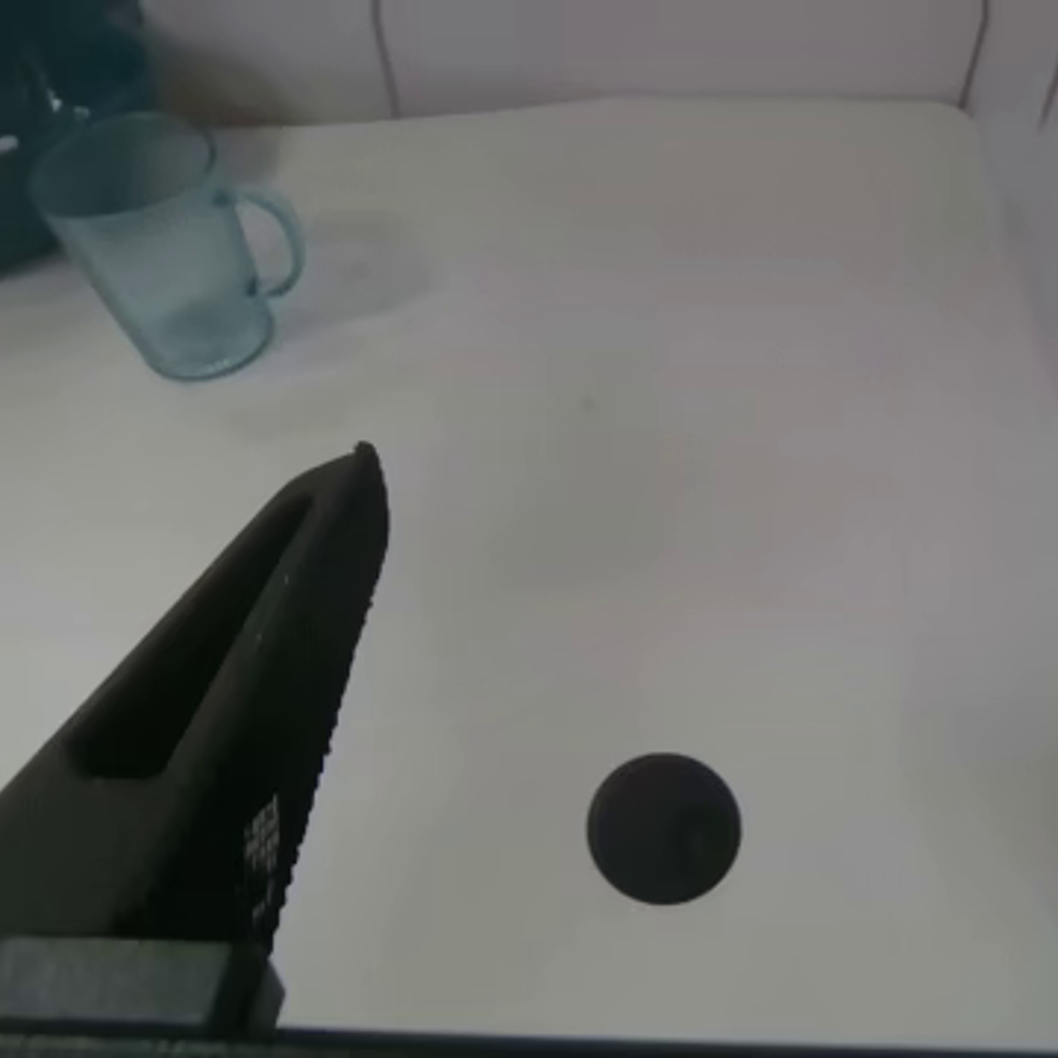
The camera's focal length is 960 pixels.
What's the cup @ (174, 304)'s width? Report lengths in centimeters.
about 8.5 cm

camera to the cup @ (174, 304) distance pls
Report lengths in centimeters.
about 46.6 cm

